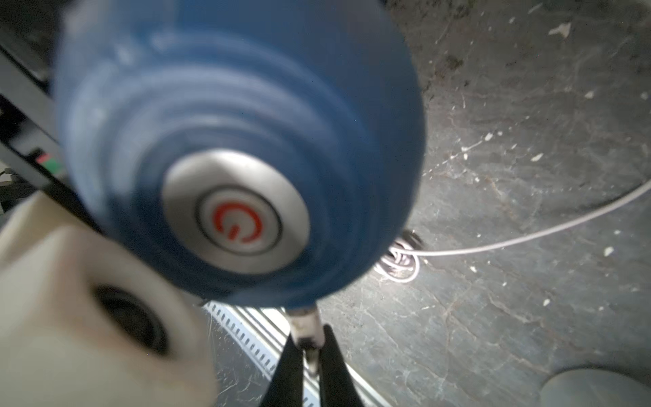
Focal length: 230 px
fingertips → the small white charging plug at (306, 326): 0.8in
